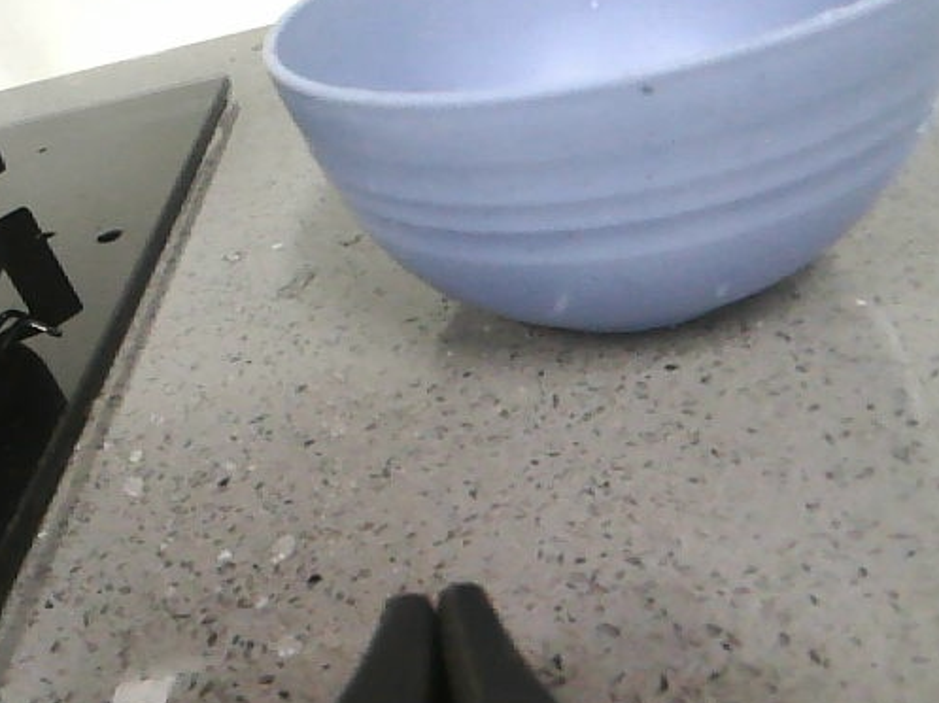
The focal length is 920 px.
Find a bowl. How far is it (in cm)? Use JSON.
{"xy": [622, 144], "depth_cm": 14.7}
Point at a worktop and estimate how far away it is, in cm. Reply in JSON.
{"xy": [586, 539], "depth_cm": 17.0}
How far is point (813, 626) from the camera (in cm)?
14.6
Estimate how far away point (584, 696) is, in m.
0.145
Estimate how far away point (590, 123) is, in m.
0.144
